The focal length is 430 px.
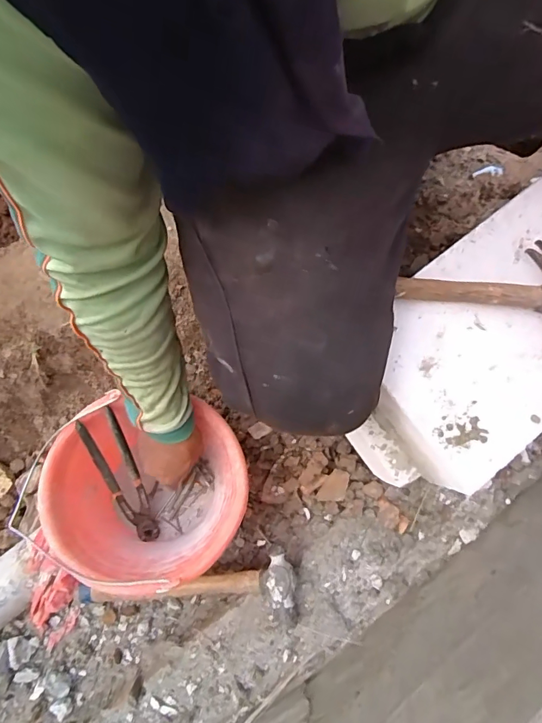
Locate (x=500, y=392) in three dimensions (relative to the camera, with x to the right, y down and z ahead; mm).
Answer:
(230, 31, 428)

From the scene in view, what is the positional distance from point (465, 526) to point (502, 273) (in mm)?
357

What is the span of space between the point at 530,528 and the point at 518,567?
0.227ft

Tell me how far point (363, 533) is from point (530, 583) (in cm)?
21.0

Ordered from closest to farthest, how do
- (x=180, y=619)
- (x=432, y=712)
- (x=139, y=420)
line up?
1. (x=432, y=712)
2. (x=139, y=420)
3. (x=180, y=619)

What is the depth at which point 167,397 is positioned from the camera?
1.562ft

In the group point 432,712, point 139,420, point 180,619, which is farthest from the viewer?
point 180,619

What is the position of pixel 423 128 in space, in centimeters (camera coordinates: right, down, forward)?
(13.0, -19.9, 36.6)

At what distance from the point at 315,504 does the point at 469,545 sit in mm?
215

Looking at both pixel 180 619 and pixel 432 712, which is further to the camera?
pixel 180 619

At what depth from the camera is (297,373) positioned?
32.2 centimetres

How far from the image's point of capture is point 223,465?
59.3 centimetres

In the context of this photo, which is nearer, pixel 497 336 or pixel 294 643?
pixel 497 336

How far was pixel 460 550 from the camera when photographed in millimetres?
587

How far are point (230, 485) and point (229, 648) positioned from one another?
210mm

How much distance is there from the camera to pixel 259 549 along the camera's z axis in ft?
2.187

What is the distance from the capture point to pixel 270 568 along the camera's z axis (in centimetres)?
56.3

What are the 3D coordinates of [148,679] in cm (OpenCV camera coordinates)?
(-16.1, 41.8, 56.3)

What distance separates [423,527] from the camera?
59.8cm

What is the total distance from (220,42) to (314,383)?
8.38 inches

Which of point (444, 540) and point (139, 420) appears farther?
point (444, 540)

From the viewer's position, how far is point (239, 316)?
0.334m

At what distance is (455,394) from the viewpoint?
0.421 metres
